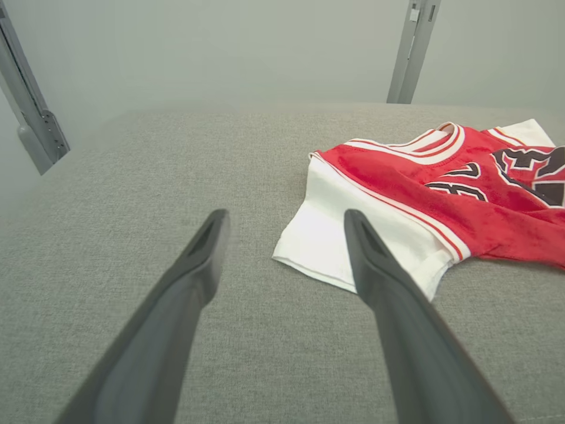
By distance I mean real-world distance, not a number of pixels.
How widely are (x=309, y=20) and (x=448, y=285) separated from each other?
693 mm

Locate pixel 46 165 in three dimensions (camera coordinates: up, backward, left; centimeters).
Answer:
(12.8, -74.8, 64.7)

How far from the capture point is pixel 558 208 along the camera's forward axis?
24.4cm

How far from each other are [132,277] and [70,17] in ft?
2.575

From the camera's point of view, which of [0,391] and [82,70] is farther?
[82,70]

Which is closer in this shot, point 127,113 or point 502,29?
point 127,113

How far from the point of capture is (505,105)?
822 millimetres

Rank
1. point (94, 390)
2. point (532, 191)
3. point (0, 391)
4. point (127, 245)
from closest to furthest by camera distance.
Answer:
point (94, 390) < point (0, 391) < point (127, 245) < point (532, 191)

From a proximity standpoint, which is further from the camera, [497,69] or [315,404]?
[497,69]

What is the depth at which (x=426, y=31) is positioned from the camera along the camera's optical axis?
697 mm

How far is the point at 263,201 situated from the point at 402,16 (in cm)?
68.6

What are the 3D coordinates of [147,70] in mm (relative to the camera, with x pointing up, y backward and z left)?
(375, -734, 359)

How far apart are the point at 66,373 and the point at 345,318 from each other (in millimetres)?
187

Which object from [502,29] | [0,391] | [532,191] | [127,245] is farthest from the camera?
[502,29]

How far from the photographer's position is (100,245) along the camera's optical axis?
0.240m

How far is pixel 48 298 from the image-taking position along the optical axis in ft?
0.677

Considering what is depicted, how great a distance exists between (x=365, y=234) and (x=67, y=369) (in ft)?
0.684

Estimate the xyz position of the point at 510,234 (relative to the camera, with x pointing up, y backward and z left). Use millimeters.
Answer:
(-18, -232, -185)

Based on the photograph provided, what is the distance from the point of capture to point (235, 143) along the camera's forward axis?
1.187ft

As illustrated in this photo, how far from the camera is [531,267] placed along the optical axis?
0.232m

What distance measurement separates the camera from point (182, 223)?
25.7cm

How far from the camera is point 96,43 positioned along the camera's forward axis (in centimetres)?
68.5

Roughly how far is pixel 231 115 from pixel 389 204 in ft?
0.959
